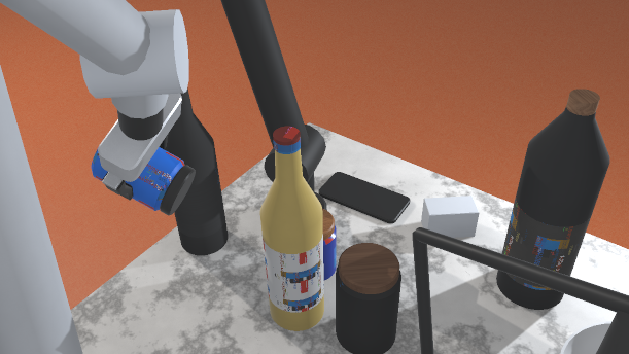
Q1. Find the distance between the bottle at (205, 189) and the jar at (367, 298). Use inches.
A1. 11.2 inches

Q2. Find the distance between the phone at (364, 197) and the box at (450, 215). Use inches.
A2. 6.0 inches

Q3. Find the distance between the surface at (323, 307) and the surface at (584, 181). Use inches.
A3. 14.3 inches

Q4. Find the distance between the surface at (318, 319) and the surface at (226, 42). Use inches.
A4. 85.4 inches

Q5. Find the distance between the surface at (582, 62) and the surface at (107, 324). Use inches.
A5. 90.7 inches

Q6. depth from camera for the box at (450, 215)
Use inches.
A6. 36.7 inches

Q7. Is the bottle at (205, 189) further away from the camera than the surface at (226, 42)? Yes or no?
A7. No

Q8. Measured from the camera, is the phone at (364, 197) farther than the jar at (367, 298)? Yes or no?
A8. Yes

